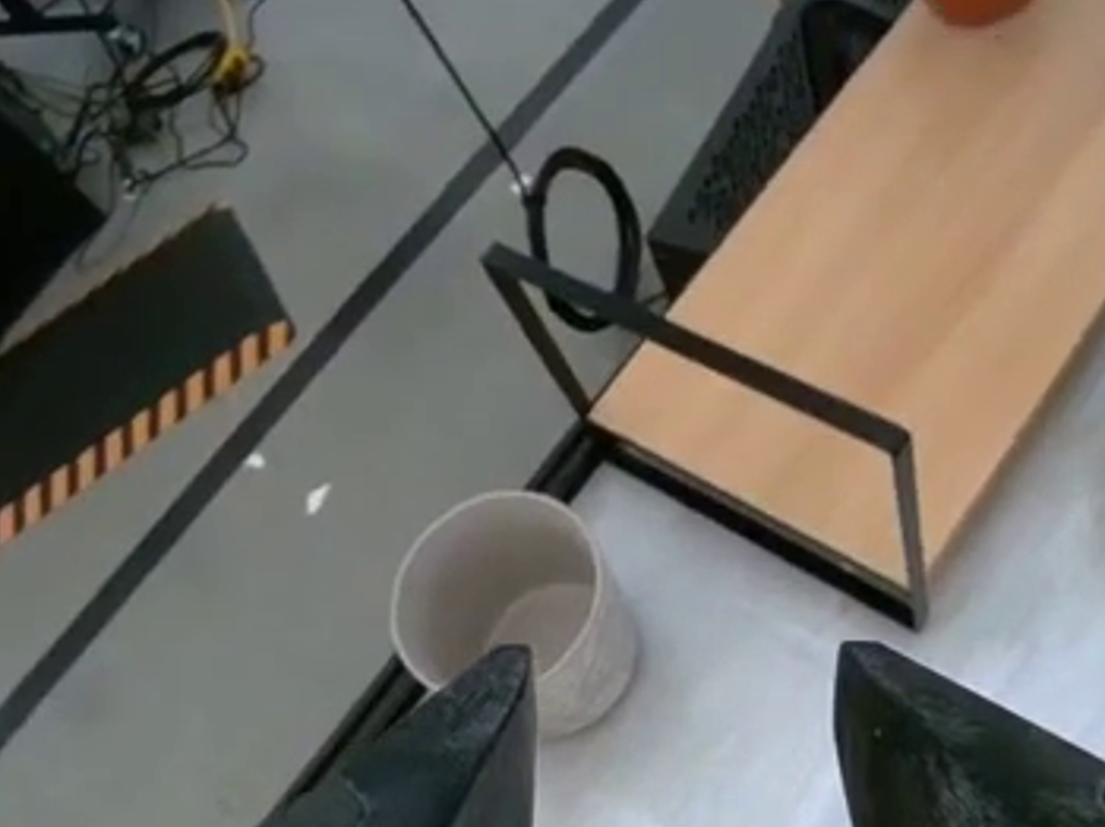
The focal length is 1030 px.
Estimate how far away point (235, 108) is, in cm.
237.7
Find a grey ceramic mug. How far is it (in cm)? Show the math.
Position in the image: (506, 604)
Endpoints: (401, 559), (638, 655)
Size in pixels = √((638 − 401)² + (655 − 559)²) = 256 px
Physical size ≈ 12.3 cm
Distance from the camera = focal length × physical size / size in pixels = 1030 × 12.3 / 256 = 49.5 cm
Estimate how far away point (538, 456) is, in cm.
165.4
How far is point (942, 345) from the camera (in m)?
0.50
